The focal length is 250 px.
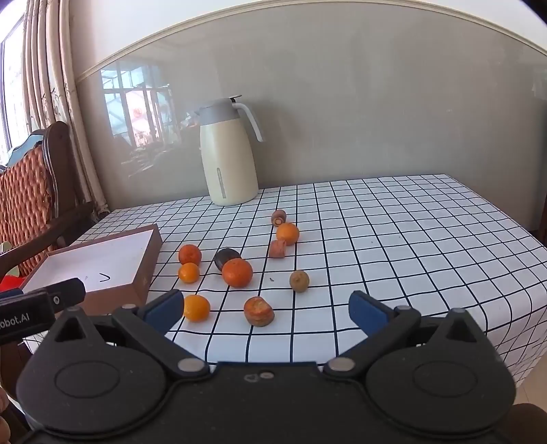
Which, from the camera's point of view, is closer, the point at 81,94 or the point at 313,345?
the point at 313,345

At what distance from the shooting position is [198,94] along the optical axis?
657 millimetres

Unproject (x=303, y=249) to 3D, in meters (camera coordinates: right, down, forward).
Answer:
(0.059, 0.029, 0.419)

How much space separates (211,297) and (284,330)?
0.403ft

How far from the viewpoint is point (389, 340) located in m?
0.066

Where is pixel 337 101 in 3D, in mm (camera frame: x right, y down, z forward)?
(193, -362, 623)

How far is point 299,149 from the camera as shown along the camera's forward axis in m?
0.699

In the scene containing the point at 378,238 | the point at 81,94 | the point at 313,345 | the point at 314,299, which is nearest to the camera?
the point at 313,345

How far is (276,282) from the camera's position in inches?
14.00

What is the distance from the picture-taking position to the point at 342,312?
28.2 centimetres

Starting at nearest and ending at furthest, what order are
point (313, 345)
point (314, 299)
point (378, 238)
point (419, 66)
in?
point (313, 345)
point (314, 299)
point (378, 238)
point (419, 66)

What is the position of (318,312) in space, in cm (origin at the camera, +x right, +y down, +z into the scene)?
(6.0, 9.6, 29.0)

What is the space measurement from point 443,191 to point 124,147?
98.5 centimetres

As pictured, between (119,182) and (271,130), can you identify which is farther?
(119,182)

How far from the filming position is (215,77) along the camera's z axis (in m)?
0.629

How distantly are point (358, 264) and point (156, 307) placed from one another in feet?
1.036

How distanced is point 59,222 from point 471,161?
1356 millimetres

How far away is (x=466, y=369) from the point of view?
0.044 metres

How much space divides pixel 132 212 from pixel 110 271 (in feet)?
1.240

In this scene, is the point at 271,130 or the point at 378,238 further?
the point at 271,130

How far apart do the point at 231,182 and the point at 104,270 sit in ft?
1.195

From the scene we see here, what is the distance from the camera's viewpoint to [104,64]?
0.613 metres

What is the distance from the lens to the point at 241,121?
0.602m
